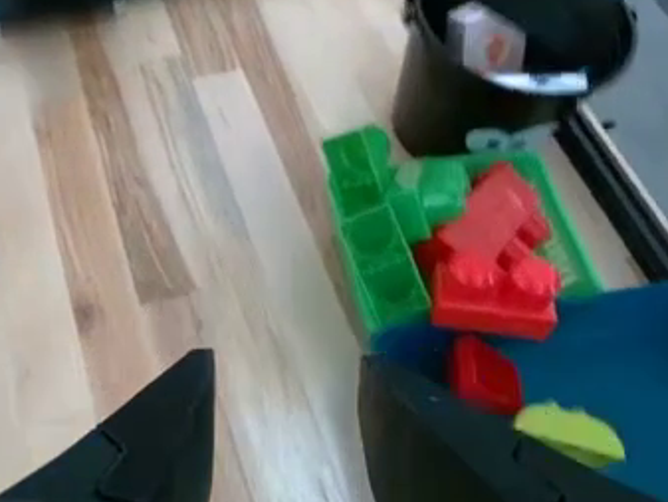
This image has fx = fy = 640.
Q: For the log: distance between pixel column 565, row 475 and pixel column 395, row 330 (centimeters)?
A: 31.0 centimetres.
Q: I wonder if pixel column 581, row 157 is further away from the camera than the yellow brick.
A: Yep.
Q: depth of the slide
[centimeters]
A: Not in frame.
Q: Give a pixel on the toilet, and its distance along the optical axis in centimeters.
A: Not in frame.
